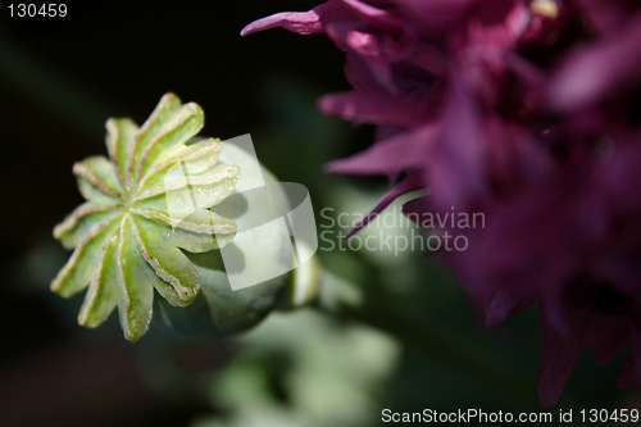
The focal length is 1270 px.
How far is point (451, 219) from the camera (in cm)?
16.2
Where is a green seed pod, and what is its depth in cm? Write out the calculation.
Pixel: (157, 230)
Opposite edges: (162, 99), (174, 327)
Span in pixels = sqrt((174 - 162)^2 + (327 - 99)^2) = 228 px
Real span ≈ 3.4 cm
Depth = focal length * real span / span in pixels = 1270 * 3.4 / 228 = 18.9 cm
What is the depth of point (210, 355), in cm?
27.3
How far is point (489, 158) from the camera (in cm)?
14.7
